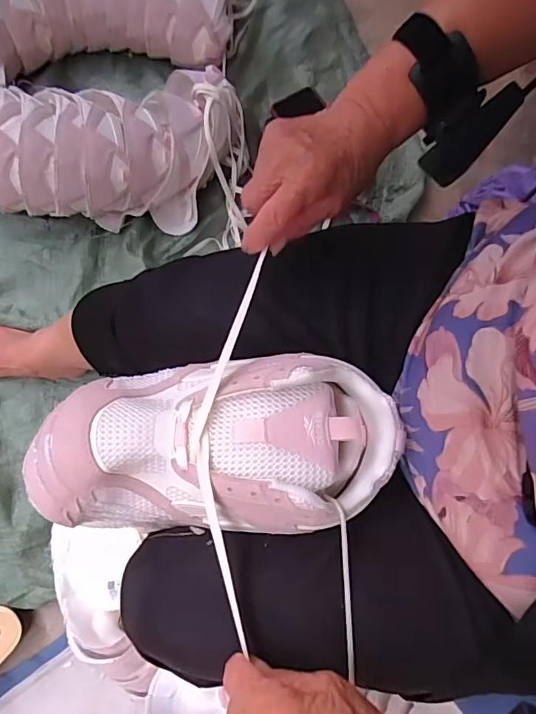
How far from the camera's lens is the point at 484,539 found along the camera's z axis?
30.0 cm

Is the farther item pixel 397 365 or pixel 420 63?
pixel 397 365

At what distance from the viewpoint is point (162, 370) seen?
38.5cm

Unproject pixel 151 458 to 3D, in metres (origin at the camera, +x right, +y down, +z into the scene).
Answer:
(-0.080, 0.069, 0.324)

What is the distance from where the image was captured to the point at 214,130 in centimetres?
70.7

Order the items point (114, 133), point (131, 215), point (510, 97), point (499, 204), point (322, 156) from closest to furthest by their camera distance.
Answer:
point (322, 156), point (510, 97), point (499, 204), point (114, 133), point (131, 215)

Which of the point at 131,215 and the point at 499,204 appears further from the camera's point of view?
the point at 131,215

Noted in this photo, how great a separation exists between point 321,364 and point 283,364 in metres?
0.028

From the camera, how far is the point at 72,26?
2.567ft

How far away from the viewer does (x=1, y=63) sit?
30.79 inches

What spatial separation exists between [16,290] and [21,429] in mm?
213

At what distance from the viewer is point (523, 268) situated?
321 millimetres

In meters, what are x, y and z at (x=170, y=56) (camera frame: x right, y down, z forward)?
(-0.165, -0.490, 0.828)

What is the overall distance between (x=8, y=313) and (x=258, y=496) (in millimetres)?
598

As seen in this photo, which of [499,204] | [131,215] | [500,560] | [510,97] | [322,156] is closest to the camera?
[500,560]

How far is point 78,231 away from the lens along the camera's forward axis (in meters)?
0.778

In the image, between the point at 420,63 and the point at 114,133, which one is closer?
the point at 420,63

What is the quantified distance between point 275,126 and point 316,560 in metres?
0.299

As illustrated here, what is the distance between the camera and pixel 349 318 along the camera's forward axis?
0.398m

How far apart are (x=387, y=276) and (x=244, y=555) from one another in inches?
9.48

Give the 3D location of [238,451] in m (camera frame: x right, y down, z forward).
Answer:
(-0.021, 0.063, 0.318)

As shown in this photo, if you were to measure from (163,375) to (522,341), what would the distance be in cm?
24.5

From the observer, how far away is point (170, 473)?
331 millimetres
